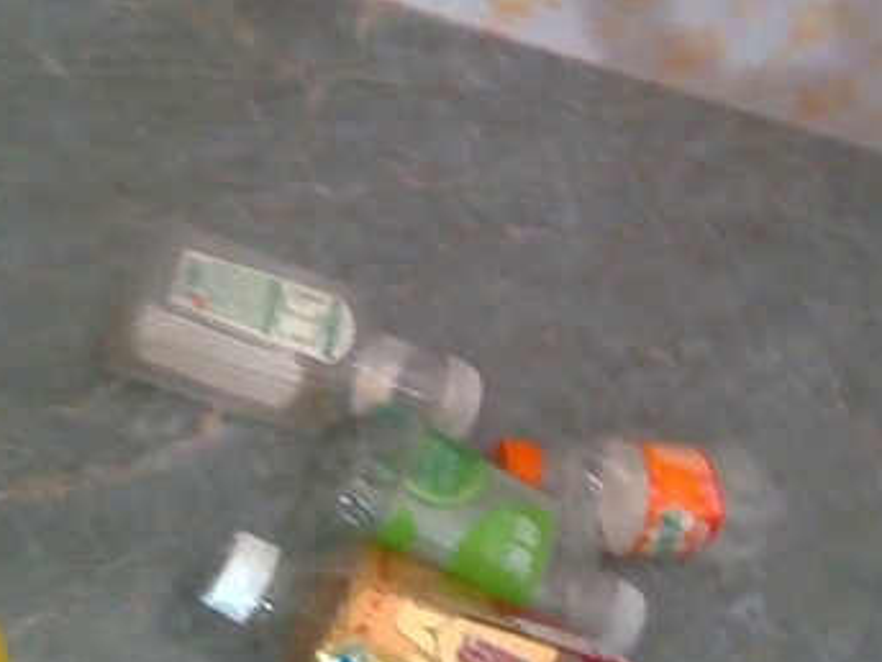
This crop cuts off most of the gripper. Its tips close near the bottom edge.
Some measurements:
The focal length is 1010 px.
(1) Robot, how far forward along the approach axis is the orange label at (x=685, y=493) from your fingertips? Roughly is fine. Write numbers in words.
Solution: three hundred twenty-seven millimetres
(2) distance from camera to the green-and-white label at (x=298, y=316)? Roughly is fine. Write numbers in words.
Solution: four hundred twenty-one millimetres
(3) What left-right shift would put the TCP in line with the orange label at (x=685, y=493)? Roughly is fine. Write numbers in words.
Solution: right by ninety-one millimetres
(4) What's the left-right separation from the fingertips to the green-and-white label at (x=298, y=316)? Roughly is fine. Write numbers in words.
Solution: left by eighty-five millimetres
